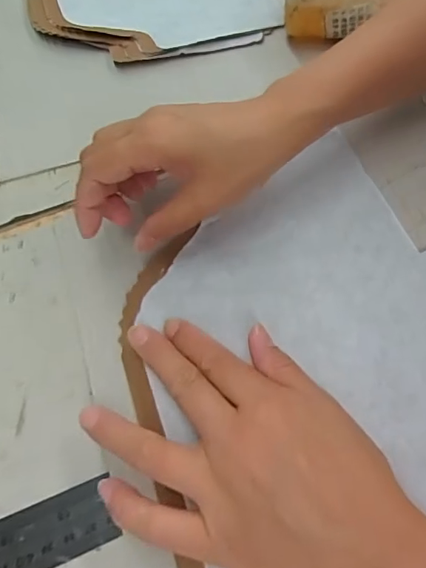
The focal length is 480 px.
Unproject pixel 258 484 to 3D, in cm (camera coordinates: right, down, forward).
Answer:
(2.4, 8.3, 24.0)

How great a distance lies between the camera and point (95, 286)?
12.92 inches

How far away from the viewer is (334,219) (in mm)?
314

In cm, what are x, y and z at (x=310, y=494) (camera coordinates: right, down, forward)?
(4.6, 8.6, 23.3)

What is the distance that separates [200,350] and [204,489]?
64 millimetres

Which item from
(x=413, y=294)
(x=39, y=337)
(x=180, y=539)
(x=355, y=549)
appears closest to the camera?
(x=355, y=549)

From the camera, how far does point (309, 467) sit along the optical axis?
0.778 ft

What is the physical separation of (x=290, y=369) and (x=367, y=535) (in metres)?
0.079

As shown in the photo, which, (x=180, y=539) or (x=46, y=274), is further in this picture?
(x=46, y=274)

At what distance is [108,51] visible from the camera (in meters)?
0.387

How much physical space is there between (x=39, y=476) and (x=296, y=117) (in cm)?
23.0

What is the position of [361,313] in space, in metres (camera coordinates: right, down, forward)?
(0.092, 0.016, 0.296)

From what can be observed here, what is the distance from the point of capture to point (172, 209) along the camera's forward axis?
0.280 meters

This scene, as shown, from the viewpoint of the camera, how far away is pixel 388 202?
1.029 feet

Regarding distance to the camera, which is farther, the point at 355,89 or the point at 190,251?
the point at 190,251

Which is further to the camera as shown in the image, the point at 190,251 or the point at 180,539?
the point at 190,251

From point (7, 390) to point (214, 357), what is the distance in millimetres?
119

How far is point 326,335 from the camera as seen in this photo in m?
0.295

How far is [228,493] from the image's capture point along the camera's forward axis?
9.65 inches

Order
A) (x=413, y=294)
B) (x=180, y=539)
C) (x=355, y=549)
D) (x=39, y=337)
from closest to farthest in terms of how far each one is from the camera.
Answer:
(x=355, y=549)
(x=180, y=539)
(x=413, y=294)
(x=39, y=337)

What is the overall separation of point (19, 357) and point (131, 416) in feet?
0.250

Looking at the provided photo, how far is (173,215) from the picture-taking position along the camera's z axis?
280 millimetres

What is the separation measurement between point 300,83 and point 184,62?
0.476ft
